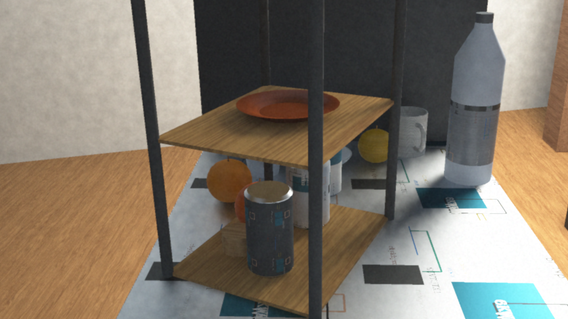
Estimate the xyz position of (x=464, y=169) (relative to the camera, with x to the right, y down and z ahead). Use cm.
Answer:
(33.6, 1.9, 106.0)

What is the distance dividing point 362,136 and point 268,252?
470mm

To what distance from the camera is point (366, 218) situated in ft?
3.10

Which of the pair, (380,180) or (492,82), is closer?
(492,82)

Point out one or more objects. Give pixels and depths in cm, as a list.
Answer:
- can (269, 228): 75.4 cm
- plate (283, 105): 84.6 cm
- bottle (475, 105): 101.1 cm
- mug (412, 132): 118.1 cm

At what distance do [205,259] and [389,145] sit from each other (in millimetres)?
336

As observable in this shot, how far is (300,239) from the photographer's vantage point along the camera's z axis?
0.88 metres

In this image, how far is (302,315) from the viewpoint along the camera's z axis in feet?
2.35

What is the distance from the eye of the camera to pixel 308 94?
0.60 m

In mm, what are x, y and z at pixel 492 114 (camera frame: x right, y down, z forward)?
(373, -81, 1020)

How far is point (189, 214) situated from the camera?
982mm

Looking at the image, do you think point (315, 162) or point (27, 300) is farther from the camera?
point (27, 300)

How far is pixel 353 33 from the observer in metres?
1.22

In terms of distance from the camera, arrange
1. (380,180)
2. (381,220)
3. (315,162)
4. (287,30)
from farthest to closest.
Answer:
(287,30), (380,180), (381,220), (315,162)

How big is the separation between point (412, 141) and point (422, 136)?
0.134 ft

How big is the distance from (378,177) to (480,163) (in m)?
0.19

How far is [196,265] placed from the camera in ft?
2.69

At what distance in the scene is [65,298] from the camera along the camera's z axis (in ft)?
6.86
